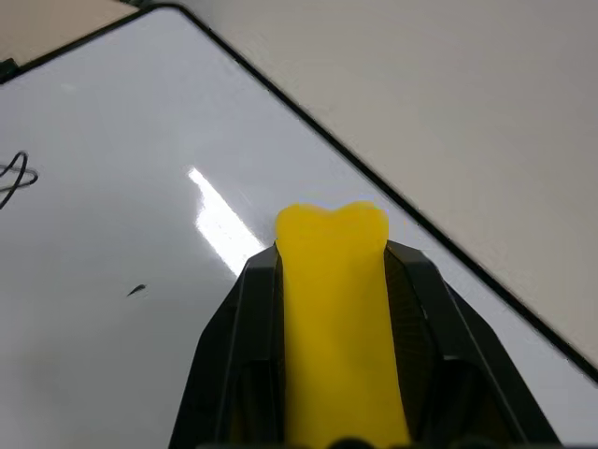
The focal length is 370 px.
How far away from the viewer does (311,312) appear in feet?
0.290

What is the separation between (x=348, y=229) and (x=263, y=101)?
7.6cm

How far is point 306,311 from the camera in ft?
0.290

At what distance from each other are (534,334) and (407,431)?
0.055m

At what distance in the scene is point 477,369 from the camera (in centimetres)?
6.0

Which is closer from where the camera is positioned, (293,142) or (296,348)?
(296,348)

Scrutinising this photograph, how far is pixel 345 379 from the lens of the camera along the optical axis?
0.269 feet

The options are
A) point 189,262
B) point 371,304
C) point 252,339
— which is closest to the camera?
point 252,339

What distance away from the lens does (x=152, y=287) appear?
0.391 feet

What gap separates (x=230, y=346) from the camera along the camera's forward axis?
0.064 meters

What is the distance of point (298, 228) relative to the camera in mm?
97

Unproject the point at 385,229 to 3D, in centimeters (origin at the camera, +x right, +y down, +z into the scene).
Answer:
(2.4, 0.1, 9.9)

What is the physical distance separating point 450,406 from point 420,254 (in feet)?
0.113

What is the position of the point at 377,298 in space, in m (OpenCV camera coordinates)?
(0.020, 0.018, 0.090)

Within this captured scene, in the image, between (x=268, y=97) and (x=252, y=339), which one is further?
(x=268, y=97)

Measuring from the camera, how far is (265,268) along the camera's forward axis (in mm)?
82

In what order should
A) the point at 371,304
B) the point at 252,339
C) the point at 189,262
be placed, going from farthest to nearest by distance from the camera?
the point at 189,262, the point at 371,304, the point at 252,339

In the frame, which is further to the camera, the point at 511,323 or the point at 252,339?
the point at 511,323

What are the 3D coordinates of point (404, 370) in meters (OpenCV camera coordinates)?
(0.023, 0.031, 0.076)

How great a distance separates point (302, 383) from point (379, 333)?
21mm

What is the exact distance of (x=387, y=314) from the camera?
0.289 feet

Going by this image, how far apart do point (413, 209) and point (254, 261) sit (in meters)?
0.065
